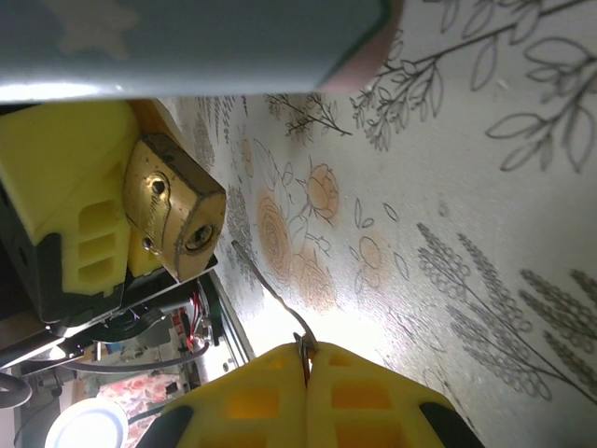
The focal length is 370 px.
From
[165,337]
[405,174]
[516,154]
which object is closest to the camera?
[516,154]

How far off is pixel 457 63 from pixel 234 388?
70 millimetres

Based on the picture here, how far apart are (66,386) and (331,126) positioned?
1.139 meters

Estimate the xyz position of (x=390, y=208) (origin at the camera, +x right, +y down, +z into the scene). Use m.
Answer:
(0.020, -0.003, 0.080)

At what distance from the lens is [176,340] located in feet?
4.384

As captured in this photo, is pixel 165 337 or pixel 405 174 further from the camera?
pixel 165 337

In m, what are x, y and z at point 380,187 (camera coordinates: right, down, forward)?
(0.018, -0.008, 0.082)

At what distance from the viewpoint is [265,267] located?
0.179 meters

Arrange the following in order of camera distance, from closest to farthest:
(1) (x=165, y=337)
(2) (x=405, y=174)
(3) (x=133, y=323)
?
(2) (x=405, y=174), (3) (x=133, y=323), (1) (x=165, y=337)

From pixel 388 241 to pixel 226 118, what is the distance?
0.138 meters

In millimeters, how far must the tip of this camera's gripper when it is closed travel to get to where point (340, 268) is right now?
28

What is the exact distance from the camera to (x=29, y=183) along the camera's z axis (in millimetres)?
86

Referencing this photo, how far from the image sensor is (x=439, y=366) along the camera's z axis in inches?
2.96

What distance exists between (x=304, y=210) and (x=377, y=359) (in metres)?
0.052

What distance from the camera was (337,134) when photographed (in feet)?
0.308

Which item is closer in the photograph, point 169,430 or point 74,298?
point 169,430

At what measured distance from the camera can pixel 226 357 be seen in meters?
0.392

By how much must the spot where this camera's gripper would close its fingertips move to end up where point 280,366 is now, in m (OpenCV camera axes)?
(-0.006, -0.005, -0.015)

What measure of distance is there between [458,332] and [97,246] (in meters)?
0.096

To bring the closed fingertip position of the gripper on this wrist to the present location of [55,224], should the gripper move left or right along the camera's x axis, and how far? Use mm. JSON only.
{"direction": "left", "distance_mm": 61}

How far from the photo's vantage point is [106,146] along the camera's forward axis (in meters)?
0.086

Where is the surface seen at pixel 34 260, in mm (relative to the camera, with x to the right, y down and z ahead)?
(-69, 10, 93)

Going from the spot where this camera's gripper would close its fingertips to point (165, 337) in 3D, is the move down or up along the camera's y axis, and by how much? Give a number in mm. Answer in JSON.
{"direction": "down", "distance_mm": 376}

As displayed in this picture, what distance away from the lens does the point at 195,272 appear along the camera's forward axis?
0.322 ft

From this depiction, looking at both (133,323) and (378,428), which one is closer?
(378,428)

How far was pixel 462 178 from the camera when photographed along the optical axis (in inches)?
2.39

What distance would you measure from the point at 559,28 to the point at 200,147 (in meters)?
0.263
